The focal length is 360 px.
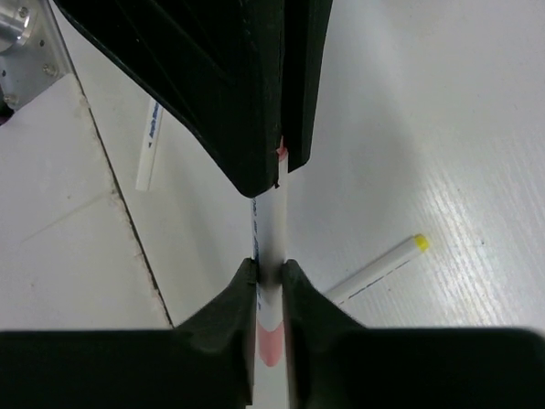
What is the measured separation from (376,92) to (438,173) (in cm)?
7.5

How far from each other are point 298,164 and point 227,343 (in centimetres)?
7.1

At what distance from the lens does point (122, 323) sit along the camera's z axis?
35.2cm

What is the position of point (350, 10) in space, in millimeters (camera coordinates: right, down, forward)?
(59, -145, 271)

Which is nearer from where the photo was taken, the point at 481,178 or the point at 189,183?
the point at 481,178

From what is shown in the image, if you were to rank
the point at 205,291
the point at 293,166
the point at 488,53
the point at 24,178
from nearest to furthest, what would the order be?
the point at 293,166 → the point at 488,53 → the point at 205,291 → the point at 24,178

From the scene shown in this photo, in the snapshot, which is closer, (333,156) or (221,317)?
(221,317)

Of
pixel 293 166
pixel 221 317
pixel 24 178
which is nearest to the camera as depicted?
pixel 221 317

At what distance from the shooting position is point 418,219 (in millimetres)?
262

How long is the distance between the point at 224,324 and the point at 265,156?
0.05 meters

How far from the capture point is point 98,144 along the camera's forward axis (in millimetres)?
351

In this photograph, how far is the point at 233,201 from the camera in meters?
0.31

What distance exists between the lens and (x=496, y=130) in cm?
24.3

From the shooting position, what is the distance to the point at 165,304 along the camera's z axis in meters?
0.34

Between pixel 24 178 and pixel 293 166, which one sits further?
pixel 24 178

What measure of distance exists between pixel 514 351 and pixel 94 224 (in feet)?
1.25

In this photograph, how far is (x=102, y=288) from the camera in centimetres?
35.7

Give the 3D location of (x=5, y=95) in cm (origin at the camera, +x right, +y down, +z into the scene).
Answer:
(-27.8, -11.3, 37.8)

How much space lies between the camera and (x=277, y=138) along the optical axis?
105 mm

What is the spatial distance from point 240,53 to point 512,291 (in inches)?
9.95

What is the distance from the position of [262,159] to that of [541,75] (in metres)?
0.23

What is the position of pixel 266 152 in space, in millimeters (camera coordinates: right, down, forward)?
(-2, -15, 104)

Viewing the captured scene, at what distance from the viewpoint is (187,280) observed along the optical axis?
1.078 feet
